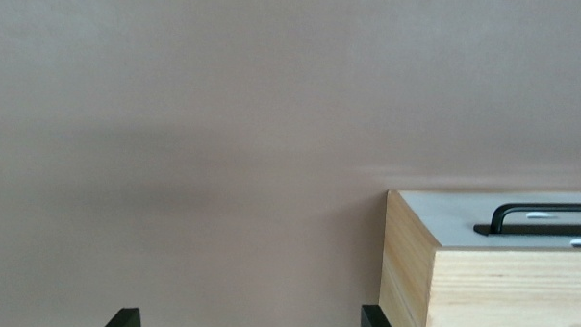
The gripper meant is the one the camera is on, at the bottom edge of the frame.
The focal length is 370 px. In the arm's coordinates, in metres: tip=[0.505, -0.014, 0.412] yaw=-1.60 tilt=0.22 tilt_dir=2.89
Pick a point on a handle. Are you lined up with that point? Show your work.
Handle: at (543, 208)
Where the gripper would land: (282, 131)
Gap right in the image ≈ 0.295 m
Gap up in the image ≈ -0.057 m
Image right, in the arm's axes = (cos(yaw), sin(yaw)) = (cos(-1.60), sin(-1.60)) = (-0.029, -1.000)
Image up, in the arm's axes = (-sin(yaw), cos(yaw)) = (1.000, -0.029)
Move = gap right × image right + gap up × image up = 0.295 × (-0.029, -1.000) + (-0.057) × (1.000, -0.029) = (-0.066, -0.293) m
Target = tip + move = (0.505, -0.014) + (-0.066, -0.293) = (0.439, -0.307) m
Length of the move = √((-0.066)² + (-0.293)²) = 0.300 m
Lined up (within 0.02 m)? 0.300 ≥ 0.02, so no
